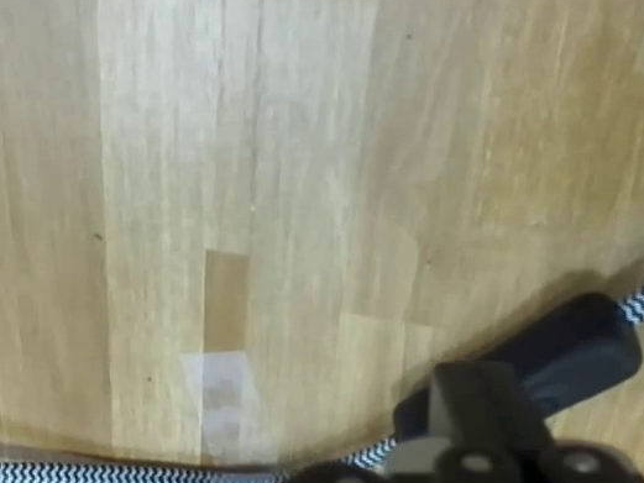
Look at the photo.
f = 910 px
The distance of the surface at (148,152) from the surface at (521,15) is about 87 millimetres.
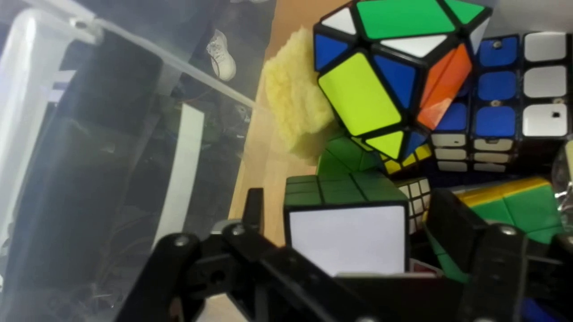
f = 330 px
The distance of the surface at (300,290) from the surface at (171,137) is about 77 millimetres.
